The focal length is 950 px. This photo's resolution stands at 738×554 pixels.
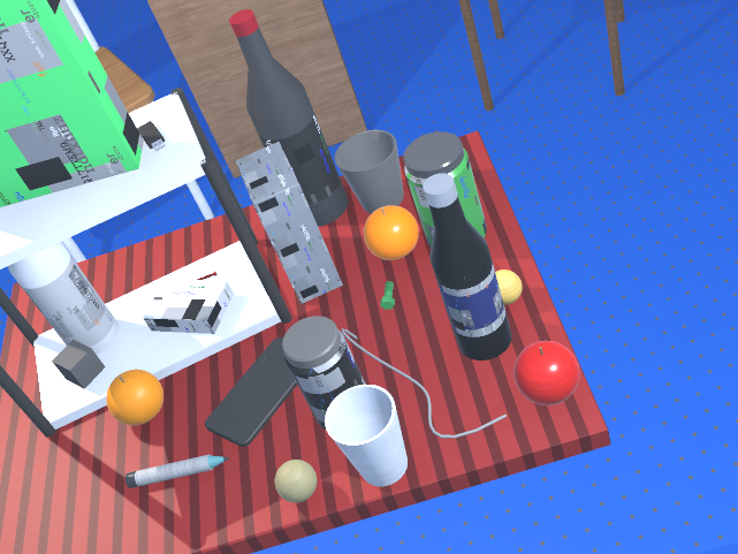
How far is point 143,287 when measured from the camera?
126.1cm

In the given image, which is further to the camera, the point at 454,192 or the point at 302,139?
the point at 302,139

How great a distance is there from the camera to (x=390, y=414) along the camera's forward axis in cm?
94.3

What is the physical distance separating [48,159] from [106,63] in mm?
1834

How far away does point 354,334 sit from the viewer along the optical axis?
111.5cm

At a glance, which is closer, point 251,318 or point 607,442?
point 607,442

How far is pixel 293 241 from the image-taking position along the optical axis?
1.110 m

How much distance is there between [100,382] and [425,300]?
0.406 meters

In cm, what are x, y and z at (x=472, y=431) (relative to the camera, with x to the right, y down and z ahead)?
(10.6, 15.7, 97.2)

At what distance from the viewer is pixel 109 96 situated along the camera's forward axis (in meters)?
0.986

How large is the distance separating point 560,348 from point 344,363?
21.5 cm

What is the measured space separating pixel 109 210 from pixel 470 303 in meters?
0.385

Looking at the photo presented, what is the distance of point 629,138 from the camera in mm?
2577

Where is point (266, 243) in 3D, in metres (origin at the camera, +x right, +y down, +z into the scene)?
(-0.137, -0.045, 1.275)

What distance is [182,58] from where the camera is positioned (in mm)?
2654

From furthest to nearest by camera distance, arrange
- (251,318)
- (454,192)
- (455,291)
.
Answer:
(251,318) > (455,291) > (454,192)

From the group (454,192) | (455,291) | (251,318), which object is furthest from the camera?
(251,318)

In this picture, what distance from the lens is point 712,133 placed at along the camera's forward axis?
2.502m

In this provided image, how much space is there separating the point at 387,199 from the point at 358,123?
5.578ft

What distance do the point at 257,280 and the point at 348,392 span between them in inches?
12.35

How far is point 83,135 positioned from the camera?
0.983 meters

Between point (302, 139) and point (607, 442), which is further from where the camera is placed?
point (302, 139)

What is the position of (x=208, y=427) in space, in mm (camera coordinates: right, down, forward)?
(-179, 169, 1068)
